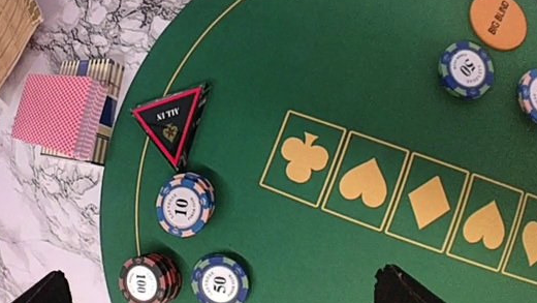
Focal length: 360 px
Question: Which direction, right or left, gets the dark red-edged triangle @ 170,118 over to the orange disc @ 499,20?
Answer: right

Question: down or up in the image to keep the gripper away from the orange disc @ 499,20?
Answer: down

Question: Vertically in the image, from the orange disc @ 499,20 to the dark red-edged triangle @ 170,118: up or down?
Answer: down

